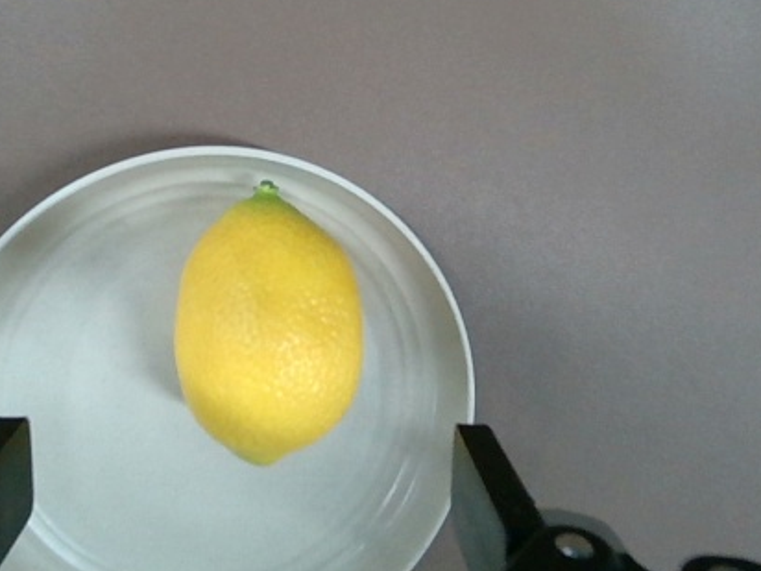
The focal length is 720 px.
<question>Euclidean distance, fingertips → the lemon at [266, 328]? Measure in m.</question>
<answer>roughly 0.056 metres</answer>
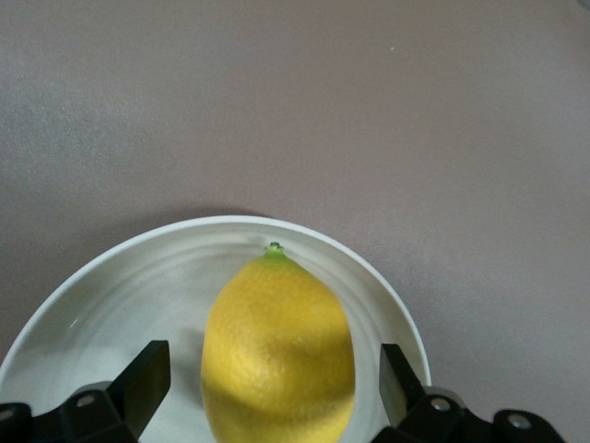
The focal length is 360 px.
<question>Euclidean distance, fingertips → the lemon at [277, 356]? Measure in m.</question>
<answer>roughly 0.044 metres</answer>
